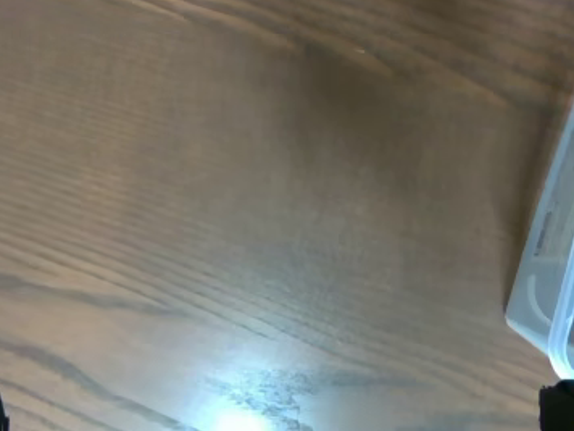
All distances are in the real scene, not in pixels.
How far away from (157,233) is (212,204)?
4.0 centimetres

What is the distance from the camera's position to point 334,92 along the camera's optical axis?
1.097 ft

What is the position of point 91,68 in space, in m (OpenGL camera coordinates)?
(-0.129, 0.096, -0.346)

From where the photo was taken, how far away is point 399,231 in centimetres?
32.8

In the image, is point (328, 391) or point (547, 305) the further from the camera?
point (328, 391)

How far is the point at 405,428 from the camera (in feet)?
1.054

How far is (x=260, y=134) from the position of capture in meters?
0.336

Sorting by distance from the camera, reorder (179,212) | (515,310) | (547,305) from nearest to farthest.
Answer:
(547,305) < (515,310) < (179,212)

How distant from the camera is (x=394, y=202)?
1.078 feet

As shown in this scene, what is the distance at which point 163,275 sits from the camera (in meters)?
0.336

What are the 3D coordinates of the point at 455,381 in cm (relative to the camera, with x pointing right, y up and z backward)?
(10.4, -10.3, -32.1)

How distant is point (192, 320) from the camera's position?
1.093 ft

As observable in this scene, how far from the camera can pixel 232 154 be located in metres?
0.337

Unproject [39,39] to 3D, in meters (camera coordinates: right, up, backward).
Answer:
(-0.164, 0.117, -0.349)

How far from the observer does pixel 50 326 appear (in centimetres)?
33.9

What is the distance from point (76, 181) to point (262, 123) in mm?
127

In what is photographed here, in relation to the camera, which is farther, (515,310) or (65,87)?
(65,87)

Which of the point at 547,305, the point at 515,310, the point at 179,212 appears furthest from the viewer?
the point at 179,212

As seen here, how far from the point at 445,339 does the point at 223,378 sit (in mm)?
141

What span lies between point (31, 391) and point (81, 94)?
7.72 inches

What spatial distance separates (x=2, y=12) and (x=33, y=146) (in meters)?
0.094

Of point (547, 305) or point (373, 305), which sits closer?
point (547, 305)

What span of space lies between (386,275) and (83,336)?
0.650 feet
